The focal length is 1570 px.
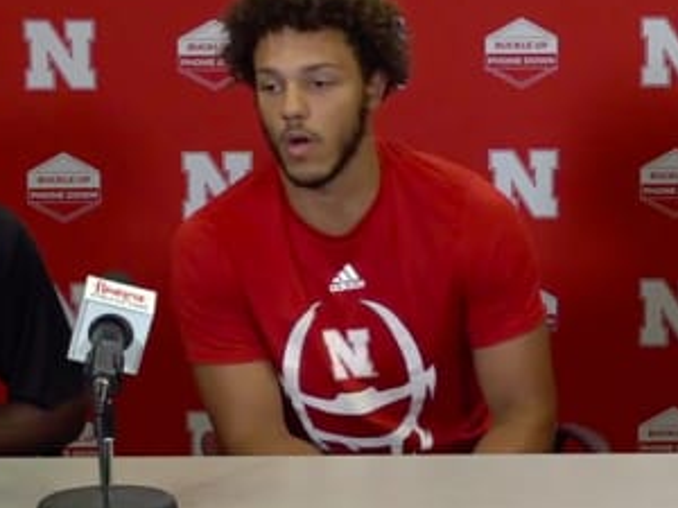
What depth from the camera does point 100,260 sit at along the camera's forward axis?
11.0 feet

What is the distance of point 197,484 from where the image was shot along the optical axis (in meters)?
1.86

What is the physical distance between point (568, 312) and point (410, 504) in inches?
65.0

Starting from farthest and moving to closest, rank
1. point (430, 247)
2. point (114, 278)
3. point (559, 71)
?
point (559, 71) → point (430, 247) → point (114, 278)

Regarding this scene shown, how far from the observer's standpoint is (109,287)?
166 cm

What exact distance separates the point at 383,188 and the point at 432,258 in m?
0.15

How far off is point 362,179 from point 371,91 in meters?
0.17

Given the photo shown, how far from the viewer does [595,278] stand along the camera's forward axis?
3314 millimetres

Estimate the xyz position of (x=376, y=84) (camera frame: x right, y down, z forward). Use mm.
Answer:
(62, -279, 2596)

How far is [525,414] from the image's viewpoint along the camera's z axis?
241 centimetres

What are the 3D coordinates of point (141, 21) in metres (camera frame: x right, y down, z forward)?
(-0.41, -0.48, 3.31)

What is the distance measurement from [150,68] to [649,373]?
48.8 inches

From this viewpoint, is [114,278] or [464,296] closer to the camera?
[114,278]

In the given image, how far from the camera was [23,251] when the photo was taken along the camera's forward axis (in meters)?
2.58

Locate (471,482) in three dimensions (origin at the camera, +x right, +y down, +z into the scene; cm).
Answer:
(16, 27, 185)

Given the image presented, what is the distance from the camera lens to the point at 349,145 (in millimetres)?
2442

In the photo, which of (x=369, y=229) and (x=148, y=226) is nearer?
(x=369, y=229)

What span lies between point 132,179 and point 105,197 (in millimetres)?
69

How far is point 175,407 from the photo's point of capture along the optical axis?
339 centimetres

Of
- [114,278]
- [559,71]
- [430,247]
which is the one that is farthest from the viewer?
[559,71]

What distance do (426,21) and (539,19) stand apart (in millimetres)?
235

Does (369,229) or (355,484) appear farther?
(369,229)

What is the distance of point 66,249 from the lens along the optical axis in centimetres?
337
